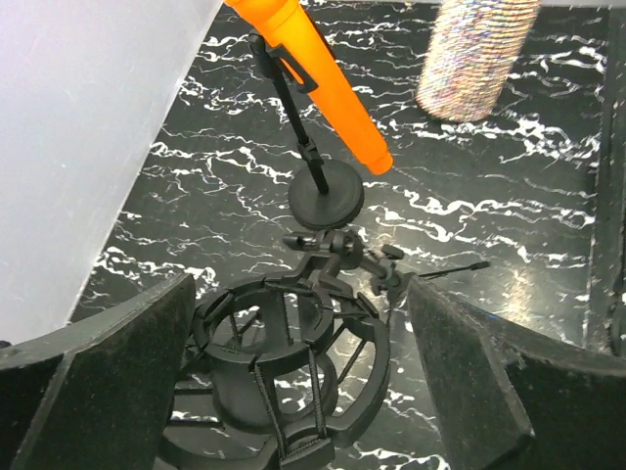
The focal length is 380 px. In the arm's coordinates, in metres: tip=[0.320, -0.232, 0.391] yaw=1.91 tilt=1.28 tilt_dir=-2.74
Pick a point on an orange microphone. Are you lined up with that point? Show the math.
Orange microphone: at (288, 29)
Spot straight below the gripper: (365, 365)
Gap right in the picture ~ -0.023 m
Gap up in the picture ~ 0.205 m
Picture right, in the arm's axes = (cos(yaw), sin(yaw)) = (cos(1.91), sin(1.91)) = (-0.333, 0.943)
Picture up, in the arm's axes = (-sin(yaw), cos(yaw)) = (-0.943, -0.333)
Move = gap right * picture right + gap up * picture up = -0.023 * (-0.333, 0.943) + 0.205 * (-0.943, -0.333) = (-0.186, -0.090) m
New position = tip + move = (0.320, -0.232) + (-0.186, -0.090) = (0.134, -0.322) m
Distance to move = sqrt((-0.186)**2 + (-0.090)**2) = 0.207 m
Lined up (within 0.02 m)? 0.207 >= 0.02, so no
